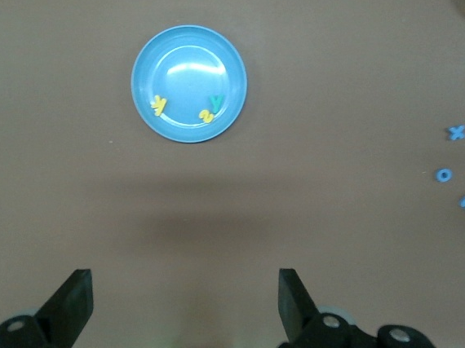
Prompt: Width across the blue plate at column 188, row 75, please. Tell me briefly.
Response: 19.7 cm

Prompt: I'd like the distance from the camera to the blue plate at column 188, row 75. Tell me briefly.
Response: Estimated at 55.1 cm.

